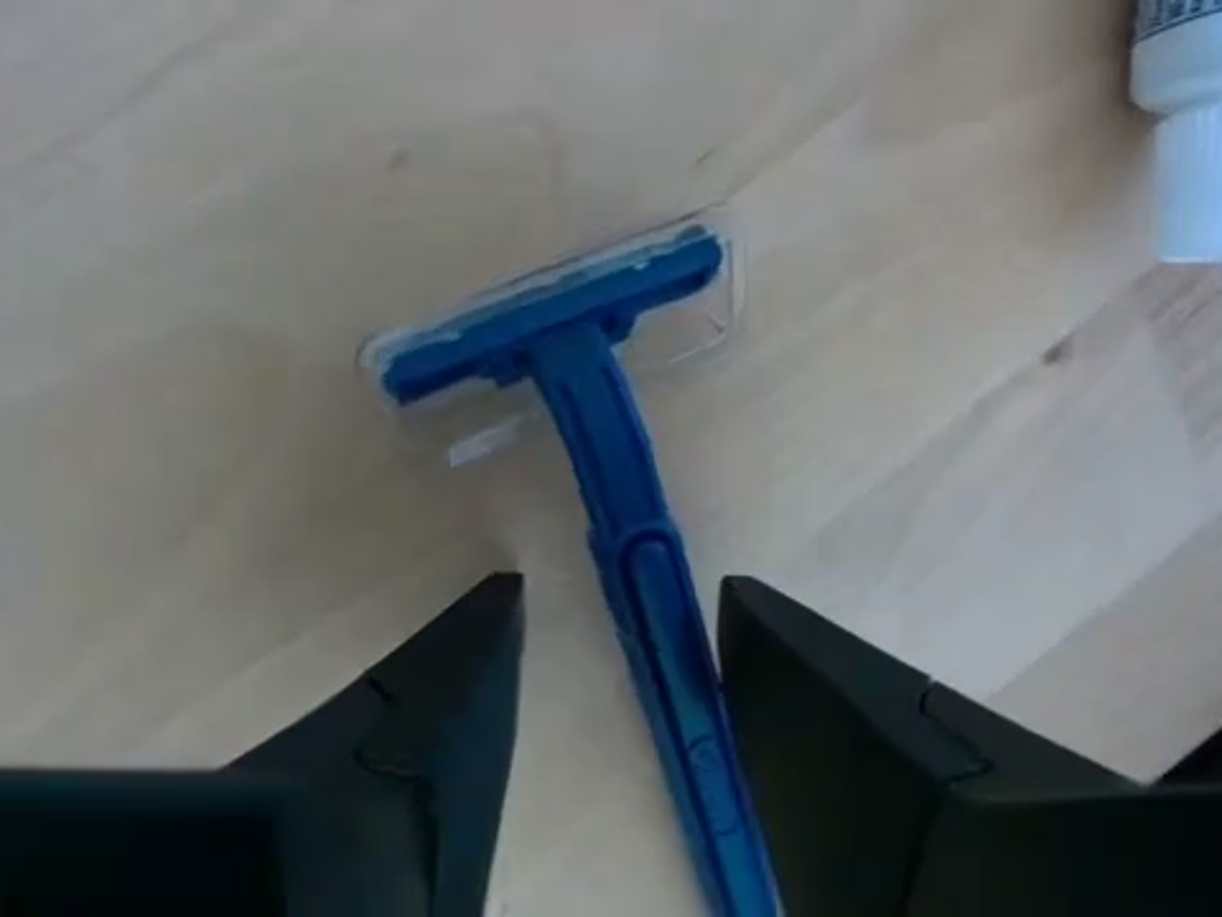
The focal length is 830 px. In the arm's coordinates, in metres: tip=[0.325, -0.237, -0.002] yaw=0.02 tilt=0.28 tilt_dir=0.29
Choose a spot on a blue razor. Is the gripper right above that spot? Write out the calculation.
Blue razor: at (594, 436)
Going straight down, the gripper lands at: (616, 611)
Gap right in the picture ≈ -0.006 m
Gap up in the picture ≈ 0.025 m
Picture right, in the arm's axes = (cos(yaw), sin(yaw)) = (cos(0.02), sin(0.02)) = (1.000, 0.020)
Picture up, in the arm's axes = (-sin(yaw), cos(yaw)) = (-0.020, 1.000)
Move = gap right × picture right + gap up × picture up = -0.006 × (1.000, 0.020) + 0.025 × (-0.020, 1.000) = (-0.007, 0.025) m
New position = tip + move = (0.325, -0.237) + (-0.007, 0.025) = (0.318, -0.212) m
Distance to move = √((-0.007)² + 0.025²) = 0.026 m
Lined up (within 0.02 m)? 0.026 ≥ 0.02, so no
